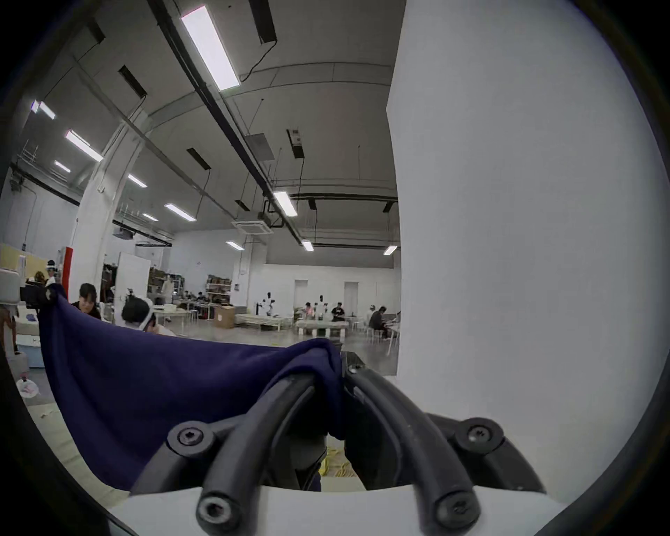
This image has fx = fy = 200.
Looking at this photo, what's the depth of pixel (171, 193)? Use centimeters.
Depth: 620.8 centimeters.
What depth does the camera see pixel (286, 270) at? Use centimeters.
The camera is 877.0 centimeters from pixel (286, 270).
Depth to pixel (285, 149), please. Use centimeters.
It's roughly 486.5 centimeters from the lens.
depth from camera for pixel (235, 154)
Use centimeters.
Close to 481.0 centimeters.
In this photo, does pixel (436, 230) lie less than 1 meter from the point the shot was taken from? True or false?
true
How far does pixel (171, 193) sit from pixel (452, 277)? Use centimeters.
Just about 984.8 centimeters.
